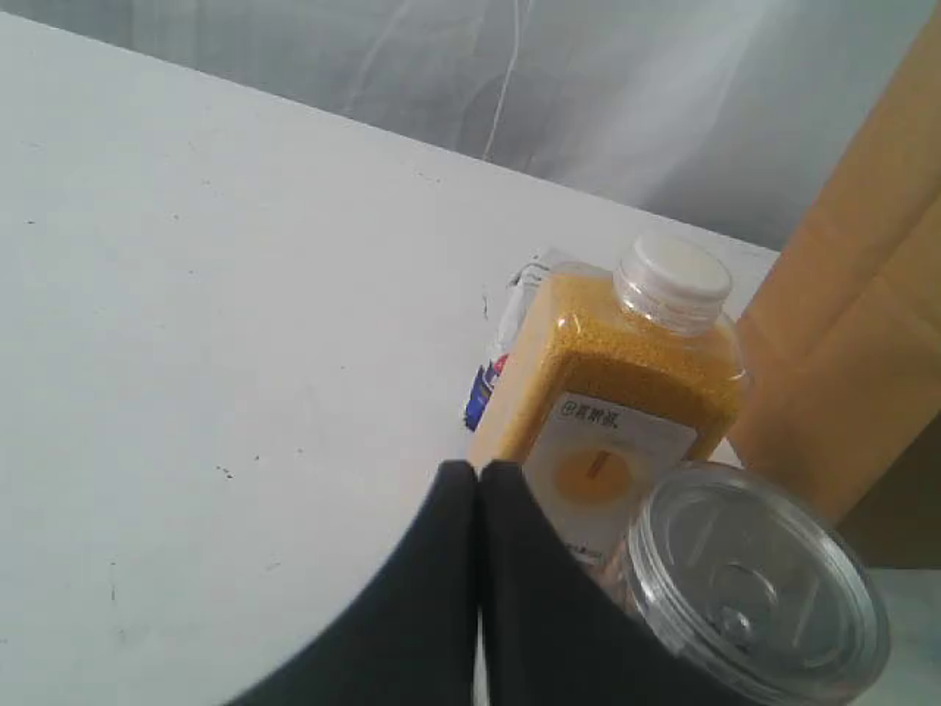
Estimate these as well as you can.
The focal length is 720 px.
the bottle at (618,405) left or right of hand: right
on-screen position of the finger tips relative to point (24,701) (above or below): above
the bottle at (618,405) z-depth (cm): 26.6
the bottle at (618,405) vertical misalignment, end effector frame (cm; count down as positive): 5.0
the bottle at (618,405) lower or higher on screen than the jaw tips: higher
